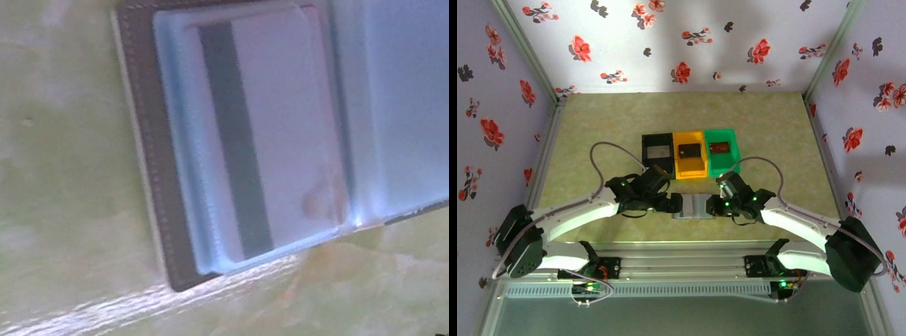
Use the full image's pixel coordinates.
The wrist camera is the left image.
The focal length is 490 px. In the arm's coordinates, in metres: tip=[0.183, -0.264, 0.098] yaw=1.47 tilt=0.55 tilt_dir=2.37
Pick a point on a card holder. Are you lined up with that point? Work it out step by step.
Card holder: pixel (142, 115)
Going straight down, the gripper lands at: (109, 237)
Gap right in the image ≈ 0.011 m
Gap up in the image ≈ 0.044 m
Image right, in the arm's axes = (cos(yaw), sin(yaw)) = (cos(1.47), sin(1.47)) = (0.101, 0.995)
Image up, in the arm's axes = (-sin(yaw), cos(yaw)) = (-0.995, 0.101)
Move = gap right · image right + gap up · image up = 0.011 · (0.101, 0.995) + 0.044 · (-0.995, 0.101) = (-0.043, 0.015) m
Target = tip + move = (0.183, -0.264) + (-0.043, 0.015) = (0.140, -0.249) m
Length of the move = √((-0.043)² + 0.015²) = 0.046 m
Lined up (within 0.02 m)? 0.046 ≥ 0.02, so no
